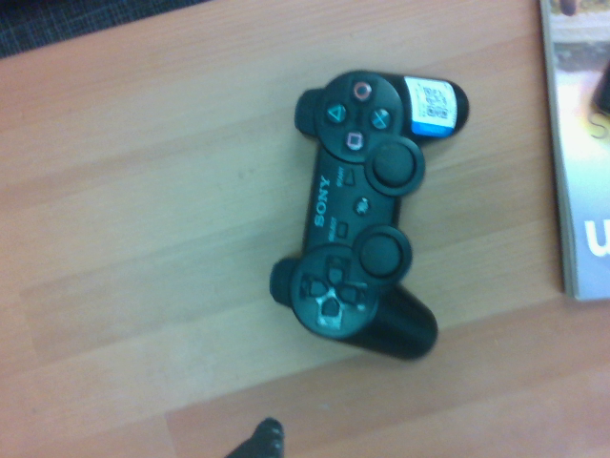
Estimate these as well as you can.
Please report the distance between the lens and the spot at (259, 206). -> 331 millimeters
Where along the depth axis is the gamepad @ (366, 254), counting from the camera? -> 286 millimeters
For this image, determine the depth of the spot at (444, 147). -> 333 millimeters
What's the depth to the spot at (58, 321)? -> 327 millimeters
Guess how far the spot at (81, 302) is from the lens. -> 327 millimeters
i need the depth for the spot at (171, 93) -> 330 millimeters
